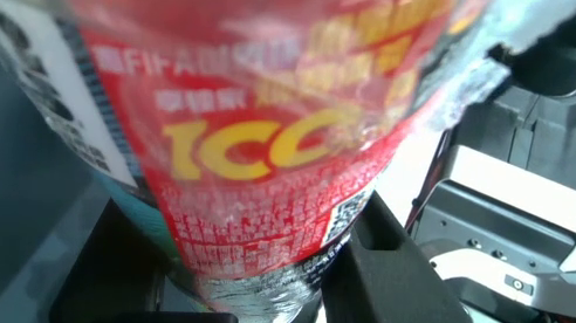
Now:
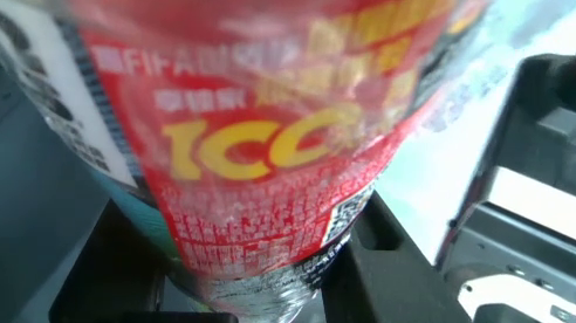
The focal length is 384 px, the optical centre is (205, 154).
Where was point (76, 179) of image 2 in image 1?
[34, 176]
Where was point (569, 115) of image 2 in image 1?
[523, 94]
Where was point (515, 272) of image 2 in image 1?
[475, 246]
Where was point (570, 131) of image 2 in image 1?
[522, 109]
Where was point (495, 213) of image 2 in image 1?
[456, 190]
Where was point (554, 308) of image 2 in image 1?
[508, 277]
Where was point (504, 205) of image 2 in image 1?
[464, 183]
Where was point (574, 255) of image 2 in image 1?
[527, 227]
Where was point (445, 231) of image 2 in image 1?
[411, 209]
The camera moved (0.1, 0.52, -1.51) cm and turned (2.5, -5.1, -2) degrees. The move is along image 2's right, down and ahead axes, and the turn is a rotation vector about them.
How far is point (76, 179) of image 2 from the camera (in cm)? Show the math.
In image 1: (34, 176)
Lens distortion: small
Corrected for the turn = (34, 176) rotated by (-2.5, 5.1, 2) degrees = (72, 187)
Disparity in y = 187 − 179 = 8 px, too small to triangulate
Depth by eye ≈ 33.5 cm
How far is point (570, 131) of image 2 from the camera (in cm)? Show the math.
In image 1: (522, 109)
Lens distortion: too large to triangulate
Depth by eye ≈ 43.3 cm
